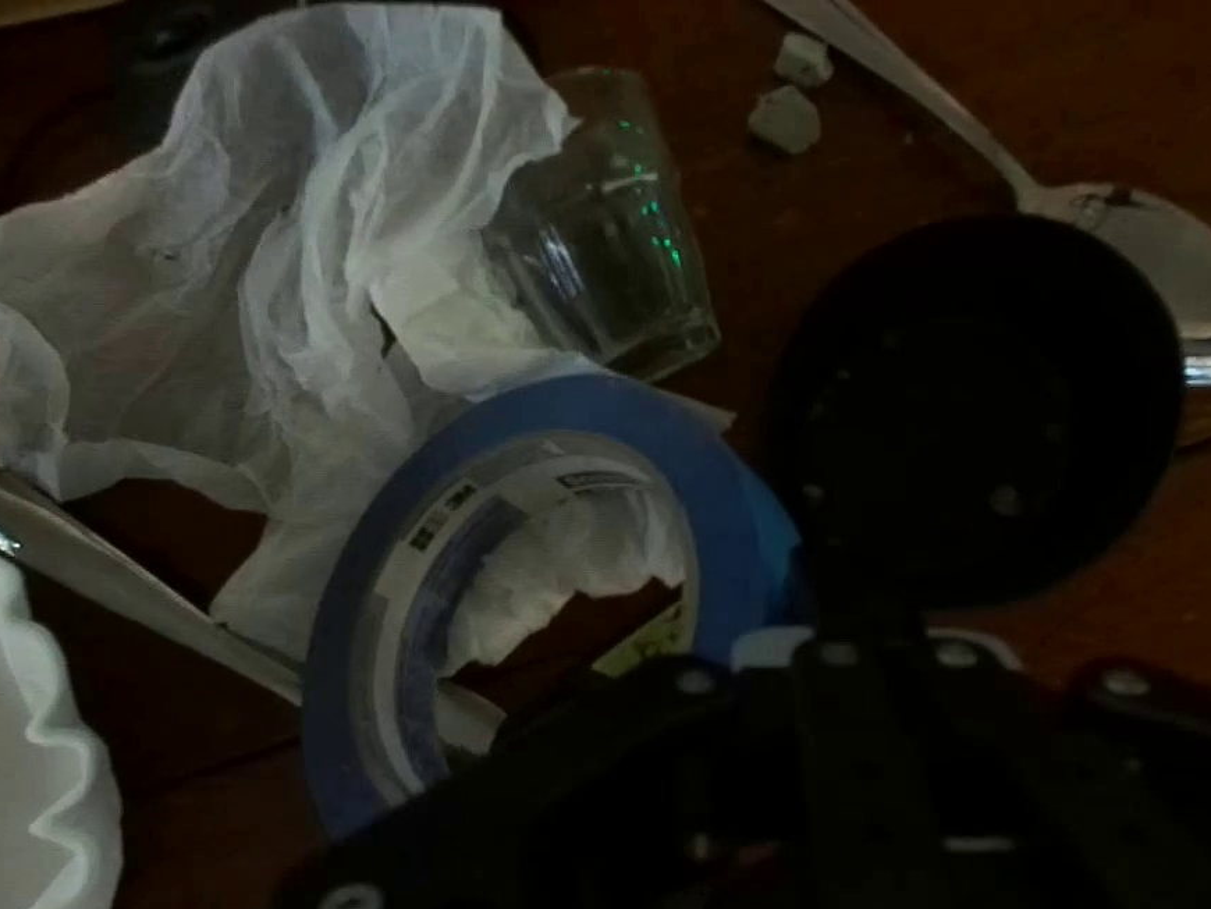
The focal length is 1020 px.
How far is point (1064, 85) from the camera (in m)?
0.267
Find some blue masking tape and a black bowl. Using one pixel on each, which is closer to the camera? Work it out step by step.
Blue masking tape: at (731, 524), depth ≈ 16.7 cm
Black bowl: at (972, 418), depth ≈ 23.4 cm
Depths: 16.7 < 23.4
Answer: blue masking tape
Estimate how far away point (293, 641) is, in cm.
23.9
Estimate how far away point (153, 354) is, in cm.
23.9
